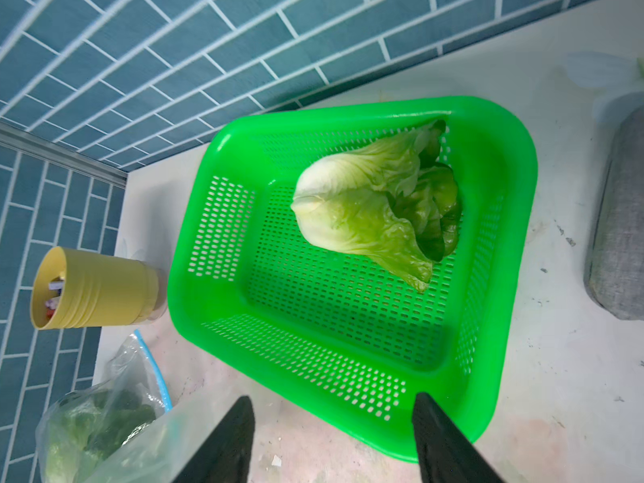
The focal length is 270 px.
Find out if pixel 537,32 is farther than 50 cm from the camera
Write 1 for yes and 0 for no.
0
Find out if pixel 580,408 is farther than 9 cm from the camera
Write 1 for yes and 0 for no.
1
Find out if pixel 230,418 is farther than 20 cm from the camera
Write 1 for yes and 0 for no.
0
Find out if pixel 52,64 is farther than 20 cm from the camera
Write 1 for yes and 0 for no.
1
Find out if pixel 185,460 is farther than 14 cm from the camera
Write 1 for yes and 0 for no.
1
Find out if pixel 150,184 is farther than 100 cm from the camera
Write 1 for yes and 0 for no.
0
